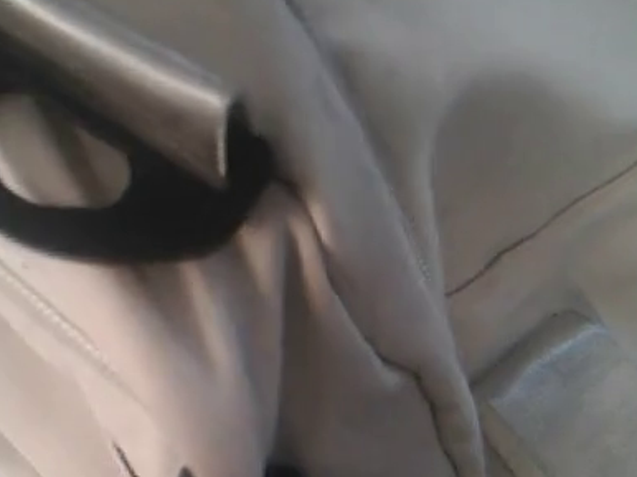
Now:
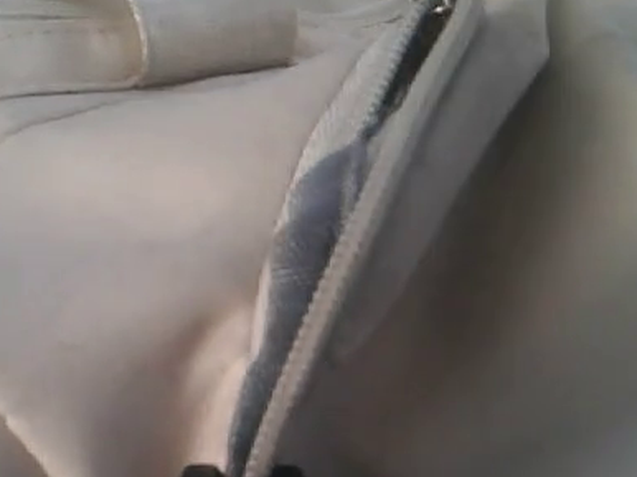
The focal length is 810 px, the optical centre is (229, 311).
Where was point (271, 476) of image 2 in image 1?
on the gripper
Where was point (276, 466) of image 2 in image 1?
moved
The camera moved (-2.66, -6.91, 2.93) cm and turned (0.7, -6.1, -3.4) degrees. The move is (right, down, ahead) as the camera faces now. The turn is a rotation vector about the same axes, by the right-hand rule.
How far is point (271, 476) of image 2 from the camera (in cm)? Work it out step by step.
In image 1: it moves with the camera, so can't triangulate
Depth by eye ≈ 11.2 cm
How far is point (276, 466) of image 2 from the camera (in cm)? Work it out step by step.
In image 1: it moved, so can't triangulate
Depth by eye ≈ 11.4 cm
